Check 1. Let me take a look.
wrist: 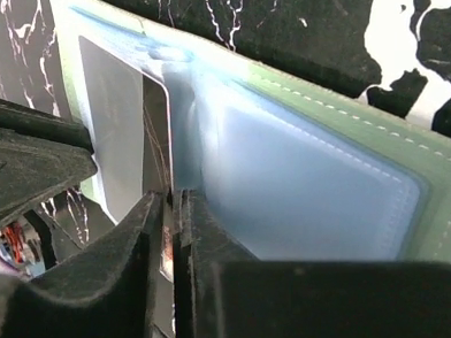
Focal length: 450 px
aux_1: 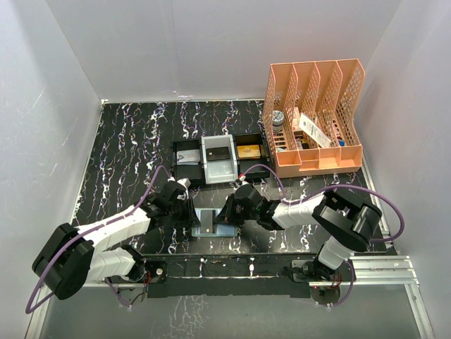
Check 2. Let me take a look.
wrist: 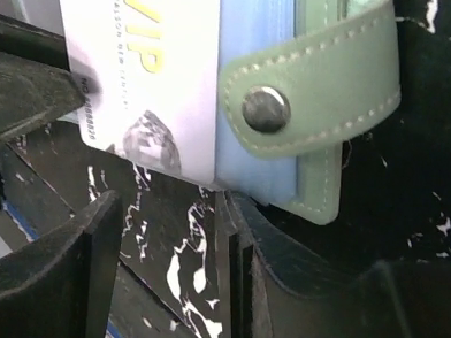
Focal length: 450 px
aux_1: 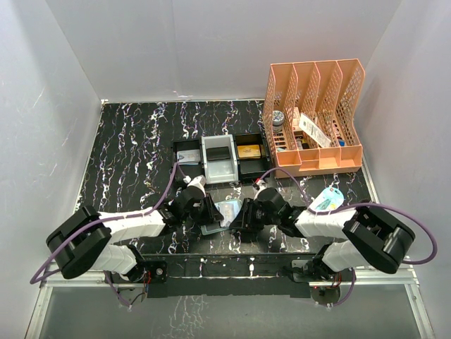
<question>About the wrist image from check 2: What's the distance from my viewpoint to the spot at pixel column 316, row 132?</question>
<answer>92 millimeters</answer>
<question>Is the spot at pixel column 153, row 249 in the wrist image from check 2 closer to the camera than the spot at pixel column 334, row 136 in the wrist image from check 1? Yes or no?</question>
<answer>no</answer>
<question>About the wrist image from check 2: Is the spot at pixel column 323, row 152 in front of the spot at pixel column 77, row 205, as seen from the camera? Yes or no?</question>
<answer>yes</answer>
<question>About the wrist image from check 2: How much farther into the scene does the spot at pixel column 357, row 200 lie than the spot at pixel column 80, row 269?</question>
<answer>29 millimeters</answer>
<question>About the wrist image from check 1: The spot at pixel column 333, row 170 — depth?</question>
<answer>109 millimeters</answer>
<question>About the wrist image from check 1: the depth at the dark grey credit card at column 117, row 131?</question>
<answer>173 millimeters</answer>
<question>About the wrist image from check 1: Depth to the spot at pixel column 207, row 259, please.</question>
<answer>86 millimeters</answer>
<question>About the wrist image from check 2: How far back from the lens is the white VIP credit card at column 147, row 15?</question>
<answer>123 millimeters</answer>
